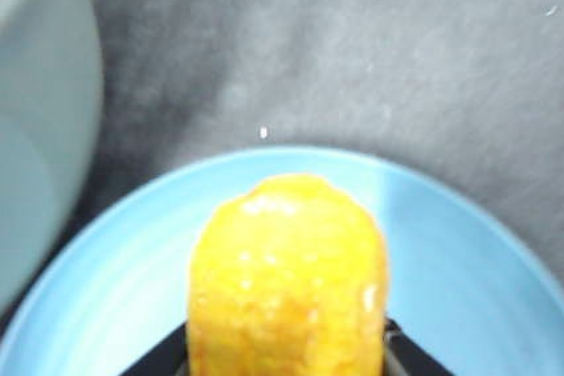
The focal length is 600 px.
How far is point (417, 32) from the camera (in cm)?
24.3
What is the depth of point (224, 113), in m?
0.25
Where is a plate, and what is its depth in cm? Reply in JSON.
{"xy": [474, 297], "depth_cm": 20.4}
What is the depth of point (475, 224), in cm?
19.8
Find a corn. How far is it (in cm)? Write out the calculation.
Position in the image: (289, 266)
Edges: (188, 352), (381, 360)
Apparent span = sqrt((381 - 188)**2 + (360 - 352)**2) = 193 px
True span ~ 3.3 cm
Depth = focal length * true span / apparent span = 600 * 3.3 / 193 = 10.3 cm
